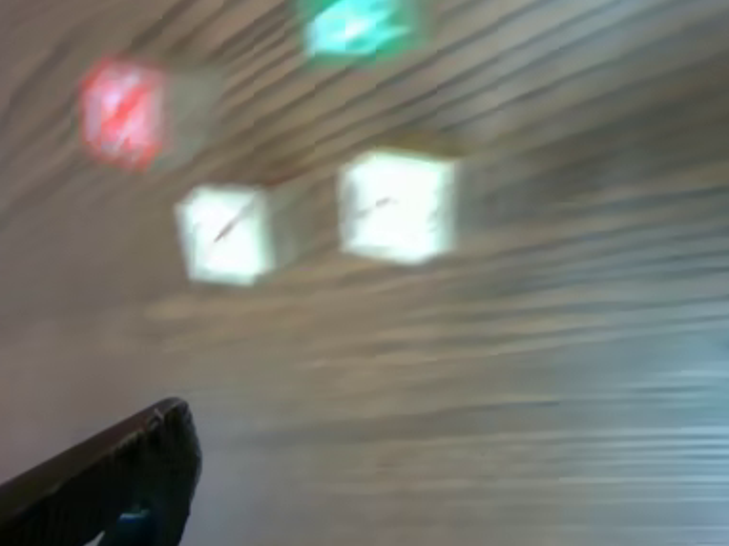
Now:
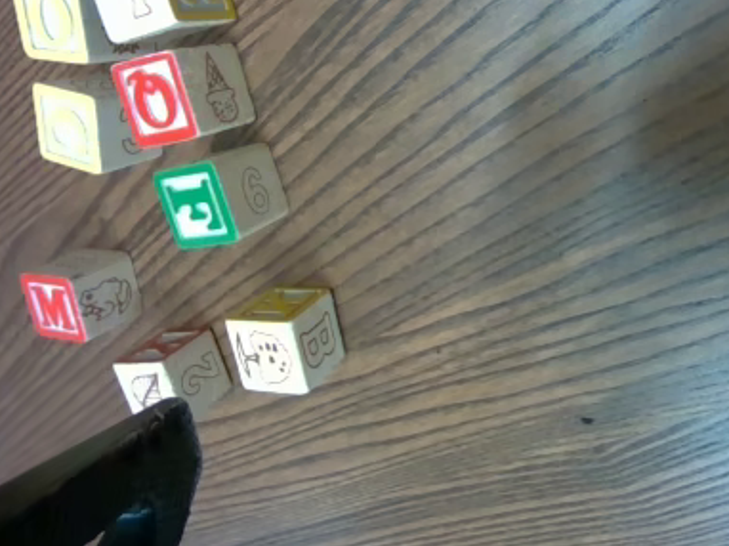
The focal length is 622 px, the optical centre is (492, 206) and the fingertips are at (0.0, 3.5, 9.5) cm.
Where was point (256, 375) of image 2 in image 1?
[362, 235]
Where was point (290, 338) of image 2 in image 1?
[428, 191]
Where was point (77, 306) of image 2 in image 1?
[141, 125]
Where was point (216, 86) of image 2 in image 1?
out of view
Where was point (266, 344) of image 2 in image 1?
[387, 198]
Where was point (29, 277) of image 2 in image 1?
[88, 82]
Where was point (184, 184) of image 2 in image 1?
out of view
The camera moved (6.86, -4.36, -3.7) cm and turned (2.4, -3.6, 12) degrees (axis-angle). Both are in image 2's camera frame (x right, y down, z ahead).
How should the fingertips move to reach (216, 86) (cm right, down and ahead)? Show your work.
Match in image 1: out of view, so can't triangulate
Depth: about 21.6 cm
Right of the camera = (x - centre x) * depth / focal length = (216 - 492) * 21.6 / 622 = -9.6 cm
Down from the camera = (y - centre y) * depth / focal length = (86 - 206) * 21.6 / 622 = -4.2 cm
Offset = (right, down, depth) - fingertips = (-9.6, -4.2, 21.6) - (0.0, 3.5, 9.5) = (-9.6, -7.7, 12.1) cm
Between the fingers? no
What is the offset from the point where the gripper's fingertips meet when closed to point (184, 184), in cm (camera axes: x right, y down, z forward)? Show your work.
Match in image 1: out of view, so can't triangulate
Depth: about 21.6 cm
Right of the camera = (x - centre x) * depth / focal length = (184 - 492) * 21.6 / 622 = -10.7 cm
Down from the camera = (y - centre y) * depth / focal length = (184 - 206) * 21.6 / 622 = -0.8 cm
Offset = (right, down, depth) - fingertips = (-10.7, -0.8, 21.6) - (0.0, 3.5, 9.5) = (-10.7, -4.3, 12.1) cm
Between the fingers? no
